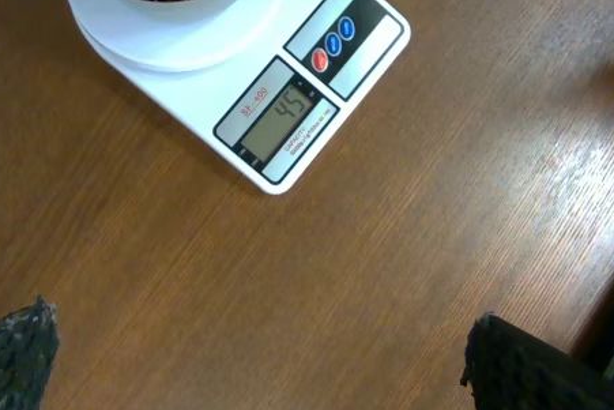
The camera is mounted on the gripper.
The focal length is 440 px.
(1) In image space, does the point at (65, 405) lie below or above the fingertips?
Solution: Below.
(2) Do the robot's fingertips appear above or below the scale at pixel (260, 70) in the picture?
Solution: Below.
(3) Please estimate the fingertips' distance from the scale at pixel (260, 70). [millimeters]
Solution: 222 mm.
